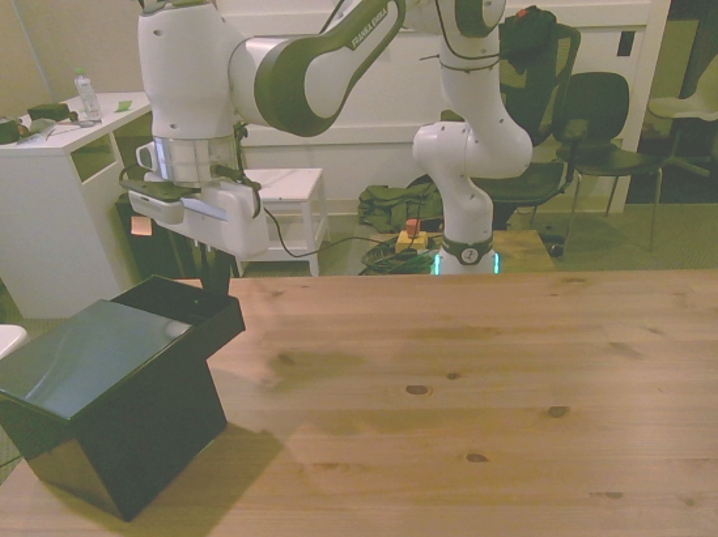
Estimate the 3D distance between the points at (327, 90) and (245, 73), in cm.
9.3
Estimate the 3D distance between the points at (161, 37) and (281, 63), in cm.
11.6
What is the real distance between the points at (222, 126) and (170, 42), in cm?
9.0
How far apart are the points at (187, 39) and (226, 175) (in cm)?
13.2
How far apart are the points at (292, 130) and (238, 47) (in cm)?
11.4
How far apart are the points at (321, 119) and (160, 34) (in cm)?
17.0
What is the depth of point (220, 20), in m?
0.535
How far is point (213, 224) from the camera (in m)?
0.581
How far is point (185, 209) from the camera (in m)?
0.609
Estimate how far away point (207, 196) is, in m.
0.570
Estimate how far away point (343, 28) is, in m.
0.556
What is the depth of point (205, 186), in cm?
56.6
